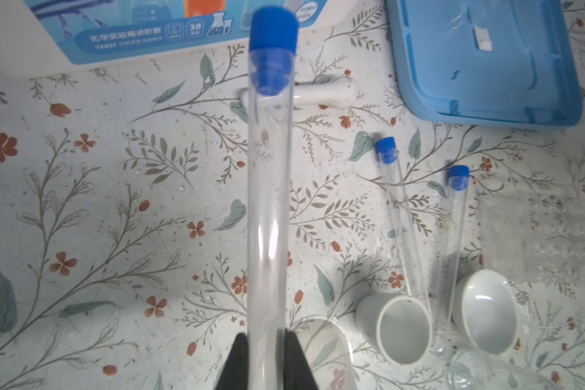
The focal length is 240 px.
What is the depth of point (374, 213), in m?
0.21
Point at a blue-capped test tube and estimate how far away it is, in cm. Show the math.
Pixel: (442, 286)
Edges: (434, 353), (457, 165)
Apparent span = √((457 − 434)² + (353 − 165)²) = 189 px
Actual span ≈ 16.1 cm
Depth = focal length × actual span ÷ apparent span = 240 × 16.1 ÷ 189 = 20.4 cm
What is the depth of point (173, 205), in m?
0.17
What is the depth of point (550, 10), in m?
0.30
